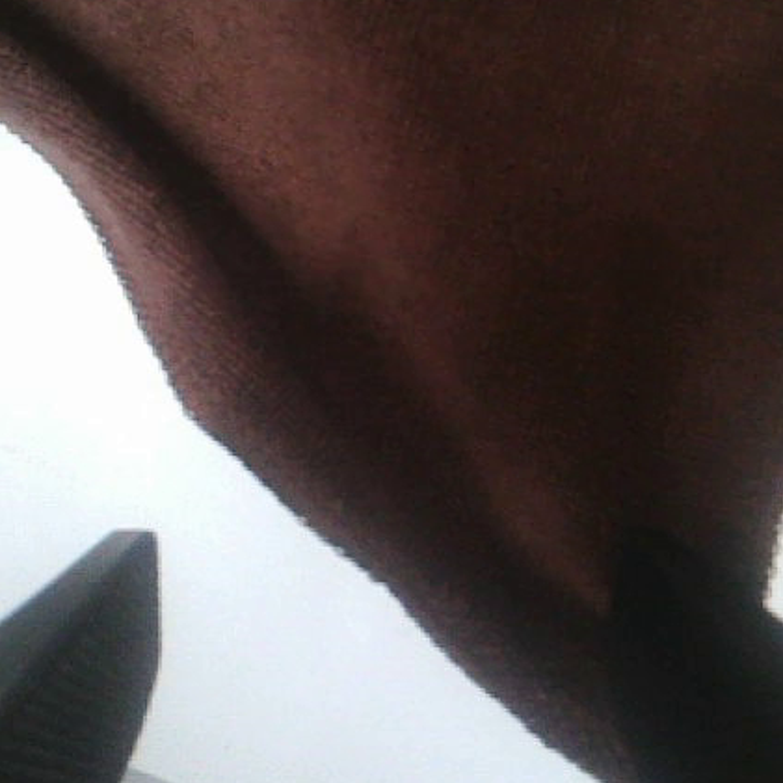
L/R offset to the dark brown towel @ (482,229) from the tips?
1.3 cm to the right

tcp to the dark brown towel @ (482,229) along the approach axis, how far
1.8 cm

